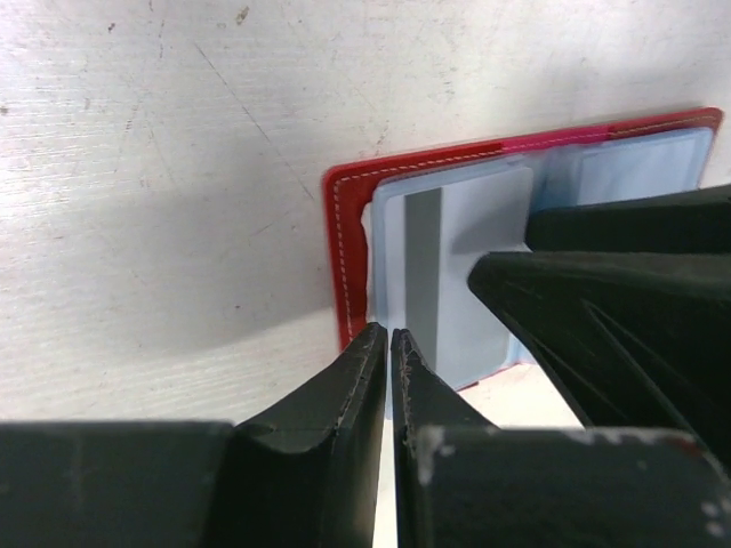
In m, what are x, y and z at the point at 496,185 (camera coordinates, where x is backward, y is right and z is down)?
(-0.157, 0.042, -0.029)

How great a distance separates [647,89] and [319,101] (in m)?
0.119

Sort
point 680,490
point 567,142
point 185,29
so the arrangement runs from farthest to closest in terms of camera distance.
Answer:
point 567,142 > point 185,29 > point 680,490

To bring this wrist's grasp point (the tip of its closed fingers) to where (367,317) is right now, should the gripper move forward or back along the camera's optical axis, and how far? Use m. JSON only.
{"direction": "forward", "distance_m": 0.020}

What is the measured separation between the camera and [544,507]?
0.028 m

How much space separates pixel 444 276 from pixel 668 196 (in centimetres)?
7.4

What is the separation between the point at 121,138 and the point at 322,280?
0.219 ft

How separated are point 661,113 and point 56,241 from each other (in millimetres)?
198

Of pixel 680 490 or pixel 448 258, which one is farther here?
pixel 448 258

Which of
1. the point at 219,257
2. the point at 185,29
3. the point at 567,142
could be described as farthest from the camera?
the point at 567,142

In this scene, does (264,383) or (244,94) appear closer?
(244,94)

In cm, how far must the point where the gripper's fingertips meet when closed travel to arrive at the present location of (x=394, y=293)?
2.0

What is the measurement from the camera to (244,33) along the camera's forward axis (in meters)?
0.115

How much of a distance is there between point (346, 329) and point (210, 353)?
0.144 feet

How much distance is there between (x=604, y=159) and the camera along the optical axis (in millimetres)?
169

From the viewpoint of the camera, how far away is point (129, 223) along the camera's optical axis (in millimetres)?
127

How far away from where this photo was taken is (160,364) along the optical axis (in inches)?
5.96

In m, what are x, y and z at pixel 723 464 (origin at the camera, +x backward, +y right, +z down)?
(-0.101, 0.079, 0.042)

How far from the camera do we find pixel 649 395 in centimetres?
11.4

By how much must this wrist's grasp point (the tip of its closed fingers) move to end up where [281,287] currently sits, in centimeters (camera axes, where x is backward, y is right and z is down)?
(-0.4, -3.2, -1.5)

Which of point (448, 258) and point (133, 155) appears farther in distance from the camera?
point (448, 258)

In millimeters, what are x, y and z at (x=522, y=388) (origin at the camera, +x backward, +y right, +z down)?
(-232, 76, 55)

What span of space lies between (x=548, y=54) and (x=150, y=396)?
160 millimetres

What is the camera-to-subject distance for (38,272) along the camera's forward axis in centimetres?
12.5

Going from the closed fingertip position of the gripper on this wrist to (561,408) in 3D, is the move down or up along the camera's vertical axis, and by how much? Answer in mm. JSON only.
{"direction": "down", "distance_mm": 53}

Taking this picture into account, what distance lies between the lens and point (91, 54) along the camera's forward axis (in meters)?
0.107

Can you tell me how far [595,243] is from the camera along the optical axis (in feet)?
0.516
